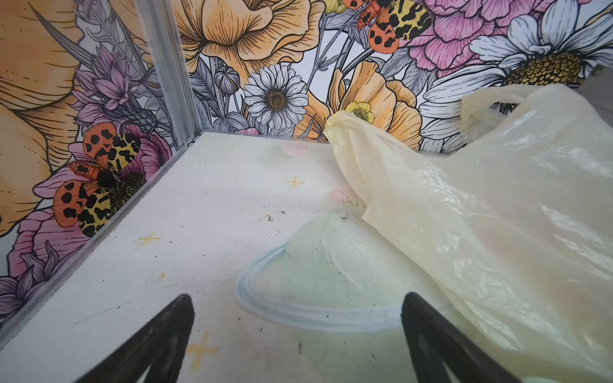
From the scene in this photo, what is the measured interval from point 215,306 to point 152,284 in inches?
2.66

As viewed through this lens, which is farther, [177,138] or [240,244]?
[177,138]

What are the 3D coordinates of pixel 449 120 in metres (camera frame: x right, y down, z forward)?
(0.290, -0.114, 0.414)

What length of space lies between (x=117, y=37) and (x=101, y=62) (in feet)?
0.16

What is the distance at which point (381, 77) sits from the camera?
38.4 centimetres

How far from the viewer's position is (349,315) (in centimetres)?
19.5

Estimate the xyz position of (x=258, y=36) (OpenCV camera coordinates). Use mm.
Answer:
(-69, -238, 370)

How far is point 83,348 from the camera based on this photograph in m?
0.17

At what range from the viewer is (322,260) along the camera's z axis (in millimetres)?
236

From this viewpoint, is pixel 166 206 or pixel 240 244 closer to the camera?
pixel 240 244

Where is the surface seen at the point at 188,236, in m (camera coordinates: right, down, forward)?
(-0.128, 0.057, 0.251)

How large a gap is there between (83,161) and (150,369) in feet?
1.03

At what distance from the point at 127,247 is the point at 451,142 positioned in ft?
1.83

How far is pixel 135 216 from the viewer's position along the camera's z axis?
0.27m

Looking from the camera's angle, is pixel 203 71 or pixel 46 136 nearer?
pixel 46 136

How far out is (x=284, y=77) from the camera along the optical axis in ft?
1.33

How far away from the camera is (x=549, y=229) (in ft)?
0.58

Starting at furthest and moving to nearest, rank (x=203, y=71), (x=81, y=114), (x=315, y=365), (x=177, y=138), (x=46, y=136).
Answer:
(x=177, y=138), (x=203, y=71), (x=81, y=114), (x=46, y=136), (x=315, y=365)

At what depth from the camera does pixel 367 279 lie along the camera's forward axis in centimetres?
22.3

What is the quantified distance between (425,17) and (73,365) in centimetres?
54.3

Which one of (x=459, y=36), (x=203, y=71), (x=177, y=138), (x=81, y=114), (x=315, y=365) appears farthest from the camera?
(x=177, y=138)

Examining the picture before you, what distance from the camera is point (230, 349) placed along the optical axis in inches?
6.82

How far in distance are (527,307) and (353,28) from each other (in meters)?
0.38
